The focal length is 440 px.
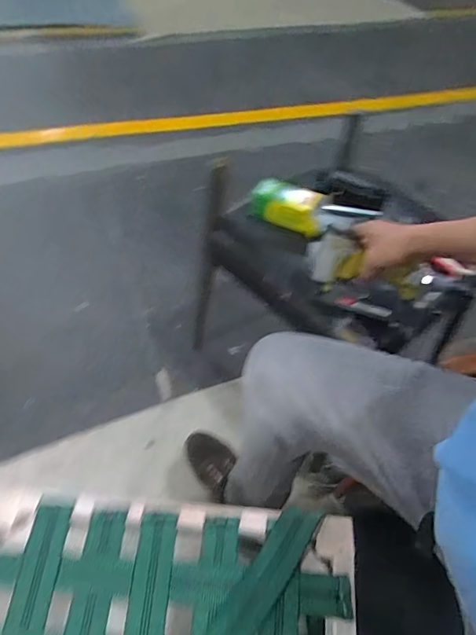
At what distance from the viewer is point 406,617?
2.778 feet

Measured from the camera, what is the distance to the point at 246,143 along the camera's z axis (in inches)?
85.37

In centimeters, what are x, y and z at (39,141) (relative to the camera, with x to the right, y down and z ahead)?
(-85.1, -75.3, 190.2)

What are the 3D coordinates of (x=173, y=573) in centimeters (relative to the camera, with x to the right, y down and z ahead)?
(-7.7, 30.3, 52.6)

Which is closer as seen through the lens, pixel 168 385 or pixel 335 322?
pixel 335 322

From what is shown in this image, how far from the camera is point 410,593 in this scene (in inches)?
34.29

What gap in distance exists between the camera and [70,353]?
4.382 ft

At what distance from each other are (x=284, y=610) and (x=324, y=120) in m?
2.191

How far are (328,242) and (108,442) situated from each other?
704 millimetres

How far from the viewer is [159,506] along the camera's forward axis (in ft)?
1.873

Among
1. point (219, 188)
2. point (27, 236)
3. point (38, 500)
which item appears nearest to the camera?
point (38, 500)

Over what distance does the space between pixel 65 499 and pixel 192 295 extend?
781mm

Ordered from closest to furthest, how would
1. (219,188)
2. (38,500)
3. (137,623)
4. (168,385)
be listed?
(137,623)
(38,500)
(168,385)
(219,188)

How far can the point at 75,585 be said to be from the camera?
51.3 cm

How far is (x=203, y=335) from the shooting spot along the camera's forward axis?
4.167 feet

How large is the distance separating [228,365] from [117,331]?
1.134ft

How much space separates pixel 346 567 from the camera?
21.16 inches

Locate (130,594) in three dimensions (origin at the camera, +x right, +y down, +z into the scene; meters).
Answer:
(-0.123, 0.318, 0.509)

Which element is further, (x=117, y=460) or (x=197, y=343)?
(x=197, y=343)

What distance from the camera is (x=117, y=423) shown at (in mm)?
1085

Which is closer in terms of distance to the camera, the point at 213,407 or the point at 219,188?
the point at 213,407

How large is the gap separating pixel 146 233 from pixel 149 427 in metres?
0.779

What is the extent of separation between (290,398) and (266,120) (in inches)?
73.36
